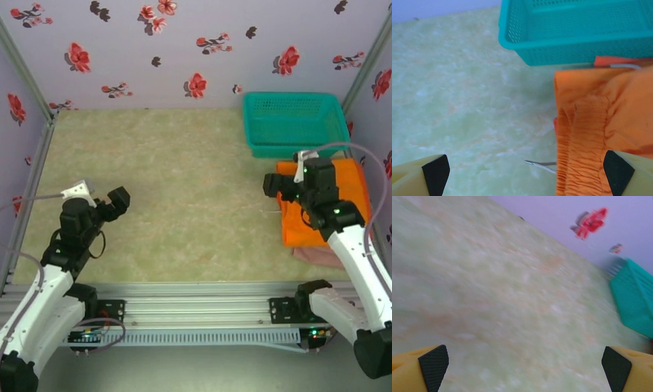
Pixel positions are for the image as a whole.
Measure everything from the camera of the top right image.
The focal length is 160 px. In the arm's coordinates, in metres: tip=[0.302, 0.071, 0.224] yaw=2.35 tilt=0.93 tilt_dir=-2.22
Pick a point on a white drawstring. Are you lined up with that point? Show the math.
White drawstring: pixel (541, 164)
Spot straight below the gripper: (549, 174)
Gap right in the picture ≈ -0.014 m
Gap up in the picture ≈ 0.017 m
Picture right, in the arm's axes = (cos(yaw), sin(yaw)) = (cos(2.35), sin(2.35)) = (-0.703, 0.711)
Picture up, in the arm's axes = (-sin(yaw), cos(yaw)) = (-0.711, -0.703)
Move = gap right · picture right + gap up · picture up = -0.014 · (-0.703, 0.711) + 0.017 · (-0.711, -0.703) = (-0.002, -0.022) m
Target = tip + move = (0.302, 0.071) + (-0.002, -0.022) = (0.300, 0.049) m
Length of the move = √((-0.002)² + (-0.022)²) = 0.022 m
Lined up (within 0.02 m)? 0.022 ≥ 0.02, so no
